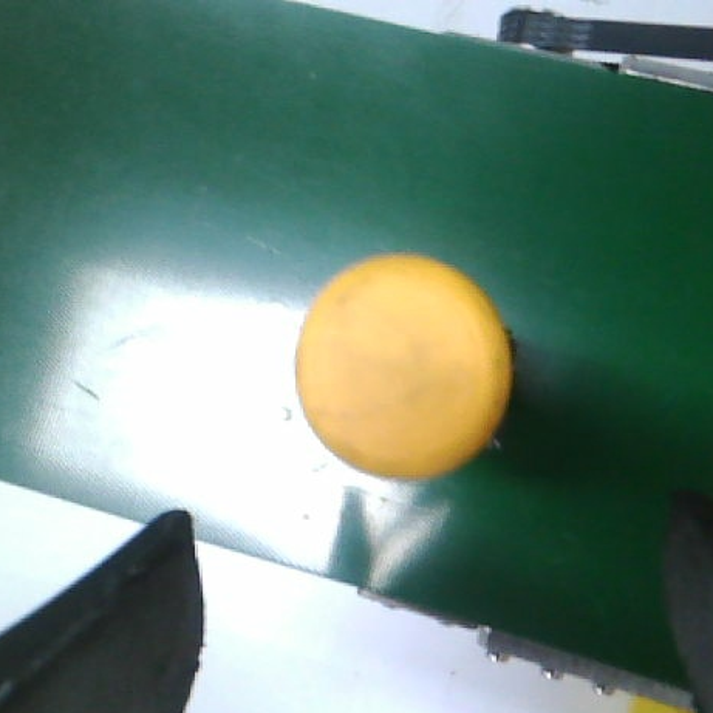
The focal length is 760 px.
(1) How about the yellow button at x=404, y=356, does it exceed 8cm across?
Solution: no
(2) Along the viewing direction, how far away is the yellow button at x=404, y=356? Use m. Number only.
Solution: 0.113
